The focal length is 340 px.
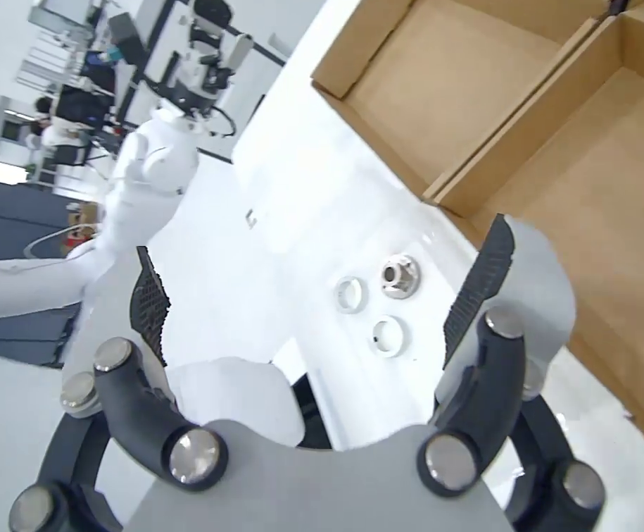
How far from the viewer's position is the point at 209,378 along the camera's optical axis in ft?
1.73

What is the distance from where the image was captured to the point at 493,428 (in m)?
0.07

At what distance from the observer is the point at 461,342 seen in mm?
86

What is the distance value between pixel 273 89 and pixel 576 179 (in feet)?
2.12

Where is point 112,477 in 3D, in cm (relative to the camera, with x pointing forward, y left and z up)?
(39.0, 23.4, -23.4)

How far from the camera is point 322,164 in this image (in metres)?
0.57

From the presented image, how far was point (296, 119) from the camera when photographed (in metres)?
0.65

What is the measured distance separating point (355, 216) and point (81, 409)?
442 millimetres

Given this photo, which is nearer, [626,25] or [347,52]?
[626,25]

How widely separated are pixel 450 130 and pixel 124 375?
0.42 m

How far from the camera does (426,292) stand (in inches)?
15.72

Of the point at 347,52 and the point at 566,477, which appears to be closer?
the point at 566,477

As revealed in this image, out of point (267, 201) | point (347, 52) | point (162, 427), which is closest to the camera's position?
point (162, 427)

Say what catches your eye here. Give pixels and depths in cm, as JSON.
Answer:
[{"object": "metal hub", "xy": [400, 276], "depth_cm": 40.1}]

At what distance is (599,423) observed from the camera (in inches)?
10.68

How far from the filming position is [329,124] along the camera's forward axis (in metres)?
0.57

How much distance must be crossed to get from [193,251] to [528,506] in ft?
9.94

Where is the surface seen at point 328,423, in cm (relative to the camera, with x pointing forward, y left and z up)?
(48.1, -0.4, -21.3)
